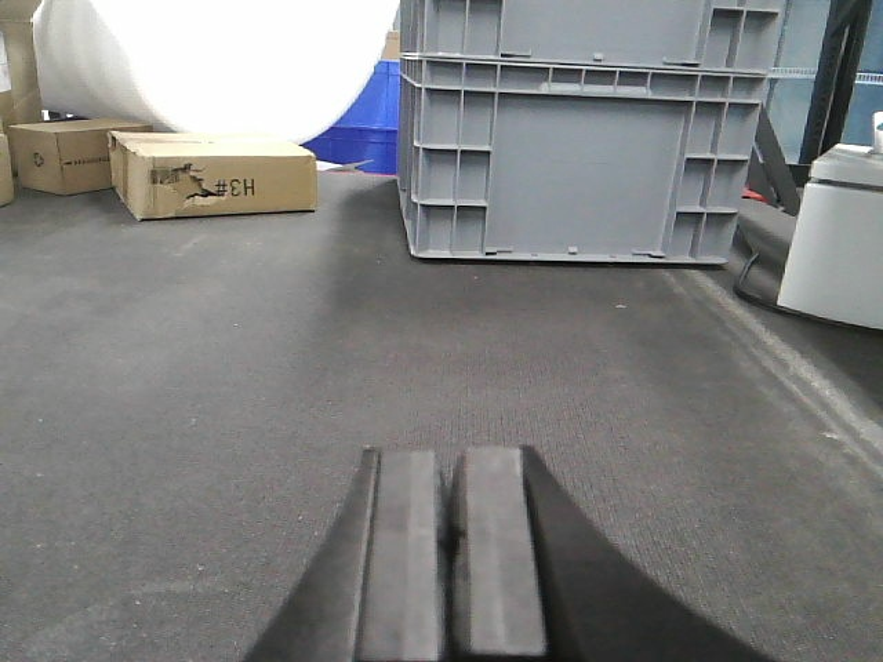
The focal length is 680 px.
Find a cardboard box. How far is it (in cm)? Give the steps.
Location: (170, 175)
Endpoints: (113, 175), (316, 175)
Apparent span = 316 - 113 = 203 px
Actual span ≈ 29.7 cm
Distance from the camera = focal length × actual span / apparent span = 680 × 29.7 / 203 = 99.5 cm
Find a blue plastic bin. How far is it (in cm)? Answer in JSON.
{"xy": [363, 134], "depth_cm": 154.7}
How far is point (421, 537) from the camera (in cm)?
9.2
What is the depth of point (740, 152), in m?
0.780
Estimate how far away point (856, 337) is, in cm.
63.9
